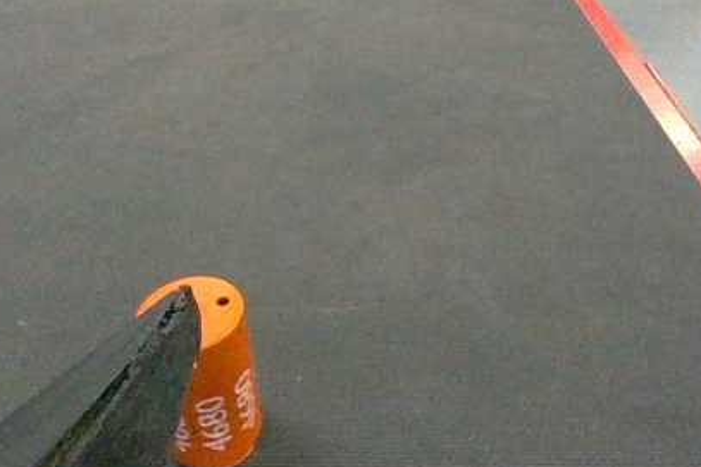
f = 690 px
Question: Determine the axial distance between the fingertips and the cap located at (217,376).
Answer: Around 12.0 centimetres to go.

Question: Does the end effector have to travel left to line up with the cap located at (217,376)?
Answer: Yes.

